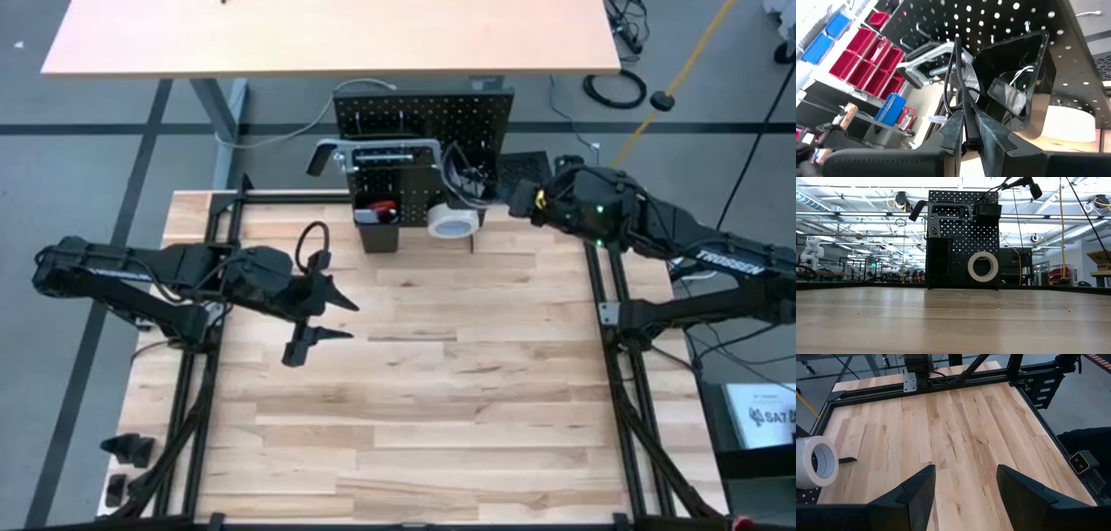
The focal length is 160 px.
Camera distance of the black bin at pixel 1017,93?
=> ~18.8 centimetres
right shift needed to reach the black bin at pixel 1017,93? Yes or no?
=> yes
